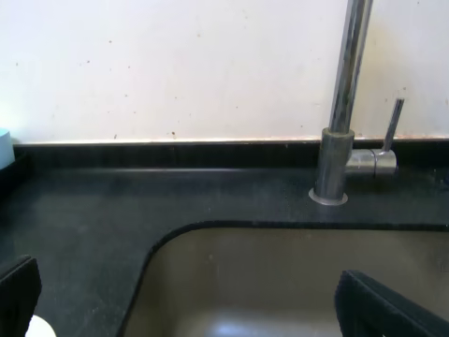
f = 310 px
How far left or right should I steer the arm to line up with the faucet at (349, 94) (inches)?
right 6.4
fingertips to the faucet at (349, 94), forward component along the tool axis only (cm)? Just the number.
27.6
